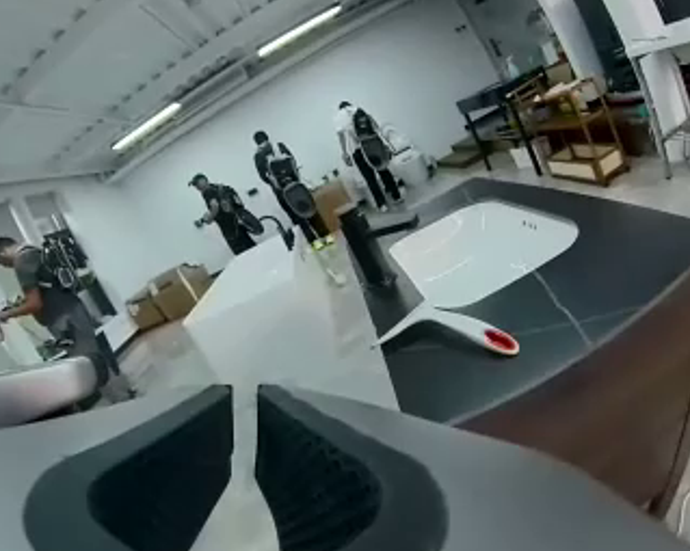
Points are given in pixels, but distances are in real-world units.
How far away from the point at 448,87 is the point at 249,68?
9.984 ft

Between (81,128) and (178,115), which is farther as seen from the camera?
(178,115)

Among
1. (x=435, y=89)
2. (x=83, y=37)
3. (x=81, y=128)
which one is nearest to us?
(x=83, y=37)

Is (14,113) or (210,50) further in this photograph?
(210,50)

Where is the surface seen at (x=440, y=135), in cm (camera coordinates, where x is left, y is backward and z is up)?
(-154.6, -489.4, 210.0)

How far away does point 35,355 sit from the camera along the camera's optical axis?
8.266ft

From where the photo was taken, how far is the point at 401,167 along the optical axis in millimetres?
4785

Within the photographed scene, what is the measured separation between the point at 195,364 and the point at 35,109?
9.214 feet

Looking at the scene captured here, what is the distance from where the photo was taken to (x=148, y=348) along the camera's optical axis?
344.0 cm

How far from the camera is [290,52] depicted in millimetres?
4127

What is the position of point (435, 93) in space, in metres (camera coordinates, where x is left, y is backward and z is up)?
(-1.504, -4.648, 2.675)

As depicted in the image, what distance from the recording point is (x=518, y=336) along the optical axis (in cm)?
42.4

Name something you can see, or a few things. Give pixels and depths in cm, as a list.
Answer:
- squeegee [463,329]: 44.0 cm

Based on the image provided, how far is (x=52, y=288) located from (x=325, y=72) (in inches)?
179.72

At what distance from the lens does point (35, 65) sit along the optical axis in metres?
1.483

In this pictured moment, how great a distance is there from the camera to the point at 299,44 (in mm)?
4100

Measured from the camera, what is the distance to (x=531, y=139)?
2.769 meters

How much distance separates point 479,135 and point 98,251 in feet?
18.190
